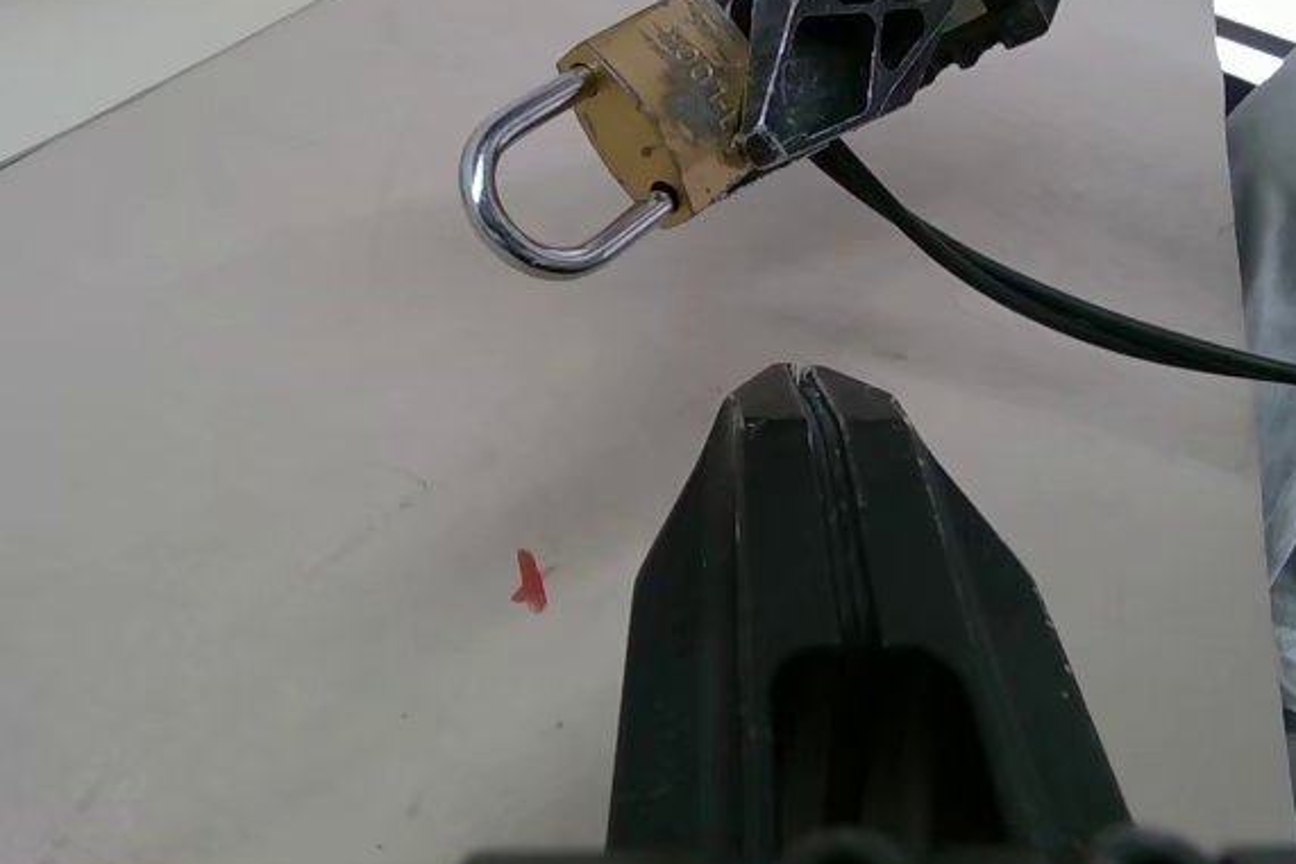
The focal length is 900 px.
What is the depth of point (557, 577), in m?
0.196
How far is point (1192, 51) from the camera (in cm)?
50.8
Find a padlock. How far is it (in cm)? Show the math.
Pixel: (652, 87)
Endpoints: (473, 219), (746, 70)
Apparent size = √((746 - 473)² + (219 - 70)²) = 311 px
True size ≈ 3.7 cm
Depth = focal length × true size / apparent size = 900 × 3.7 / 311 = 10.7 cm
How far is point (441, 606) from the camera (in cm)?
18.6
